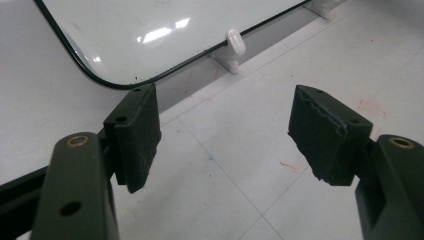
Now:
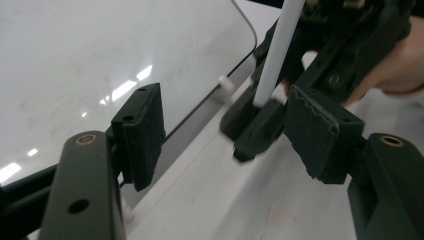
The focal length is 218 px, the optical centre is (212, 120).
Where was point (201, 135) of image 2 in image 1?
[298, 33]
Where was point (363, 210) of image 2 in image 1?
on the gripper
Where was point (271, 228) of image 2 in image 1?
[362, 113]
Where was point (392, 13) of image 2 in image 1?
out of view
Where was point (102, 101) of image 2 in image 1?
out of view
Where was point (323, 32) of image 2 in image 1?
out of view
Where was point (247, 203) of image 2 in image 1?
[341, 91]
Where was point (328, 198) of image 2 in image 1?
[416, 109]
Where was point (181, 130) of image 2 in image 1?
[279, 24]
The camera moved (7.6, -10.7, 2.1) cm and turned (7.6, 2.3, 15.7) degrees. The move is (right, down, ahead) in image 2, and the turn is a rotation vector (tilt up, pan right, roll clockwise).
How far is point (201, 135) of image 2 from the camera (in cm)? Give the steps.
Match in image 1: (298, 33)
Lens distortion: small
Without the rotation = (298, 33) rotated by (-7.6, -2.3, -15.7) degrees = (263, 48)
Parallax in y = 48 - 135 = -87 px
Pixels from centre = 48 - 120 = -72 px
Depth = (focal length * move down - pixels from centre * move ahead) / parallax = (218 * (-10.7) - (-72) * 2.1) / (-87) = (-2332.6 - (-151.2)) / (-87) = -2181.4 / (-87) = 25.1 cm
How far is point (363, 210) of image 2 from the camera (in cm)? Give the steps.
Match in image 1: it moves with the camera, so can't triangulate
Estimated depth ≈ 7.0 cm
